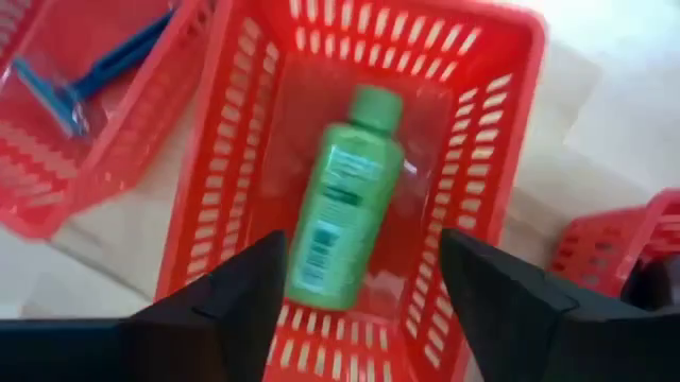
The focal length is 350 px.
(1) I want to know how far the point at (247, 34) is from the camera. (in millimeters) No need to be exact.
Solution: approximately 133 mm
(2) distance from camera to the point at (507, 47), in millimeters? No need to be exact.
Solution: approximately 127 mm
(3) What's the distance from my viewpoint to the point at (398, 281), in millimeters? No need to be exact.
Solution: approximately 178 mm
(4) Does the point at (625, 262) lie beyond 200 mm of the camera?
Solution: no
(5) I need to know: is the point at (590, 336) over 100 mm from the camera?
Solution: no
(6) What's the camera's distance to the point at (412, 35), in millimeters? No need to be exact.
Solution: approximately 139 mm
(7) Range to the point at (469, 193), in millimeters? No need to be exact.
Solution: approximately 139 mm
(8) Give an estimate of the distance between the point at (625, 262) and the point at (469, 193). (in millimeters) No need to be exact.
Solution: approximately 57 mm
